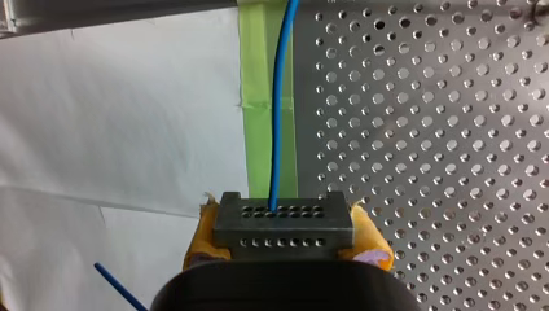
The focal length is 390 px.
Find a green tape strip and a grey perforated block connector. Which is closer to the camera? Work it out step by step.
Green tape strip: at (255, 97), depth ~ 36.6 cm
Grey perforated block connector: at (282, 224), depth ~ 11.5 cm
Depths: 11.5 < 36.6
Closer to the camera: grey perforated block connector
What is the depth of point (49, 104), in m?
0.443
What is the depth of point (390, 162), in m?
0.343
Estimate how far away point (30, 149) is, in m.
0.470
